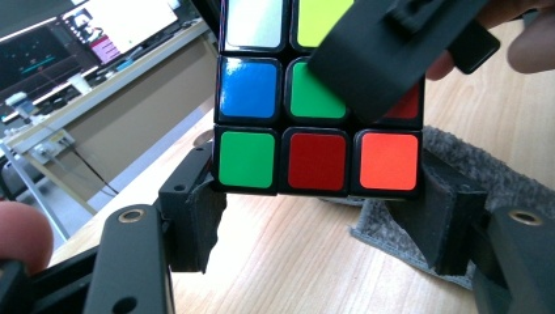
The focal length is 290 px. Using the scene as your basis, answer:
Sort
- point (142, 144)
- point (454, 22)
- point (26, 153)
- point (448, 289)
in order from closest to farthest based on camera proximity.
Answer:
point (454, 22) < point (448, 289) < point (26, 153) < point (142, 144)

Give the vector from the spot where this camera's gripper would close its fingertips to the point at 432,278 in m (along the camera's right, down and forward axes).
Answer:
(0.089, 0.069, 0.064)

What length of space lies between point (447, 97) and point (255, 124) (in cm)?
30.1

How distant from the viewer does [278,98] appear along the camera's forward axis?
0.079 m

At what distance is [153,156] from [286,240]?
1.563m

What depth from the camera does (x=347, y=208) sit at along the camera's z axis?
0.250 meters

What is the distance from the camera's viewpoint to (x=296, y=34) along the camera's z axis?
7.7cm

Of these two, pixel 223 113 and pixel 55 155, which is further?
pixel 55 155

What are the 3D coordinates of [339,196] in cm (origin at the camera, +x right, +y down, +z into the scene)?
(1.8, 1.1, 8.0)

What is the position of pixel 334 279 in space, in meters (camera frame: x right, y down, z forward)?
(0.042, 0.089, 0.206)

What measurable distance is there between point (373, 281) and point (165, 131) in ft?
5.447

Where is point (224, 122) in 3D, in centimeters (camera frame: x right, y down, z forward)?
(-1.5, -1.0, 8.1)

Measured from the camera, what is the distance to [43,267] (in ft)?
0.225

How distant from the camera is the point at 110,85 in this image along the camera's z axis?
1.440 meters

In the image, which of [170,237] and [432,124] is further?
[432,124]

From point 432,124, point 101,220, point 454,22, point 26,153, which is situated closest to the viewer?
point 454,22

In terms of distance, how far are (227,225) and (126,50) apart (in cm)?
192.1

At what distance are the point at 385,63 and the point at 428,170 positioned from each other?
3.3 centimetres

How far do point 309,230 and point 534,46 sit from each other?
0.628ft

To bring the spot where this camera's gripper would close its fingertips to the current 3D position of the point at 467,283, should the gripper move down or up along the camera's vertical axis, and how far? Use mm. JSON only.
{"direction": "down", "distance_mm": 64}

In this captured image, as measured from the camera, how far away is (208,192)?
0.270ft

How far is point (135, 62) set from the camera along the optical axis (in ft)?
5.108

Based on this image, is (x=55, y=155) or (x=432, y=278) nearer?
(x=432, y=278)

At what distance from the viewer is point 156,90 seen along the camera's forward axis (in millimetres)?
1622

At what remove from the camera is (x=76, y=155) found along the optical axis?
1.349m

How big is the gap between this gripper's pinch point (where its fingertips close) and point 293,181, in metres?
0.034

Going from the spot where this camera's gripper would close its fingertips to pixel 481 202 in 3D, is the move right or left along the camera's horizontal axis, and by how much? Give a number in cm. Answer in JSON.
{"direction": "right", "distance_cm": 4.0}
